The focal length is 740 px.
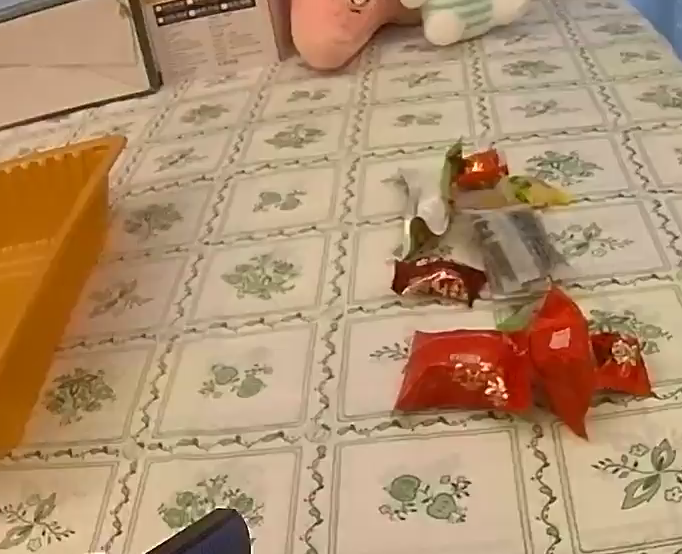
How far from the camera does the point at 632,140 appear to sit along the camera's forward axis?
0.518 m

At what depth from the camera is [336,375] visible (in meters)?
0.388

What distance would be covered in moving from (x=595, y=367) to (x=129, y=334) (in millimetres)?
282

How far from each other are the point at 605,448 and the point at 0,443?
0.324m

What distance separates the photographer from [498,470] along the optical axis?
0.318m

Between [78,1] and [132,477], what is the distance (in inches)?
21.84

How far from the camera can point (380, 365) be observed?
38.7 cm

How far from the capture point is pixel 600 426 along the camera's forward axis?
1.064 ft

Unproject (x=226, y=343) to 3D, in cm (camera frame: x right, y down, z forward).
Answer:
(-6.6, 3.7, 42.8)

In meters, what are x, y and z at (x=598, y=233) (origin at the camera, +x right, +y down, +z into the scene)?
(0.156, -0.028, 0.440)

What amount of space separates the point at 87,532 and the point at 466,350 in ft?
0.675

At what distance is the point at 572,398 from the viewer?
31.7 centimetres

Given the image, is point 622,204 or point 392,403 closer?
point 392,403

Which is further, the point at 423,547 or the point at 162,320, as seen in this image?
the point at 162,320

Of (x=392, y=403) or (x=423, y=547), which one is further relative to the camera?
(x=392, y=403)

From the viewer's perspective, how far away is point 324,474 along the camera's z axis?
338 mm

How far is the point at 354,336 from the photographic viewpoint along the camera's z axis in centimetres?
40.9

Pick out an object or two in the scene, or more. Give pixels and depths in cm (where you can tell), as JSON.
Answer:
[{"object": "clear-wrapped stick", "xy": [517, 239]}, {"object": "white box", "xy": [42, 65], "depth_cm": 76.1}, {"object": "empty orange plastic tray", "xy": [42, 287], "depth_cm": 40.6}]
